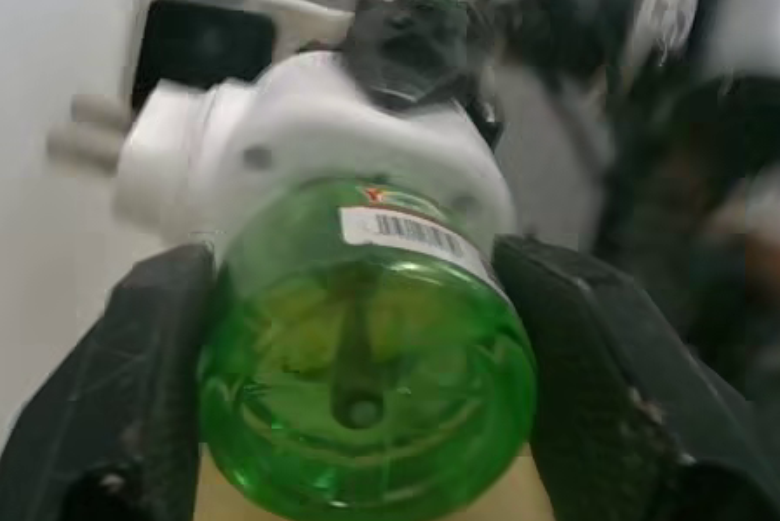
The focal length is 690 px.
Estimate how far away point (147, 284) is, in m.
0.082
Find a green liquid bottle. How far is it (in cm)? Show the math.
Position in the image: (366, 372)
Edge pixels: (212, 328), (534, 393)
Size in the image = √((534 - 212)² + (393 - 328)²) = 328 px
Actual size ≈ 3.8 cm
Depth = focal length × actual size / size in the image = 690 × 3.8 / 328 = 8.0 cm
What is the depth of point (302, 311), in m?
0.076
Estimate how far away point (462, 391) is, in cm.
8.0
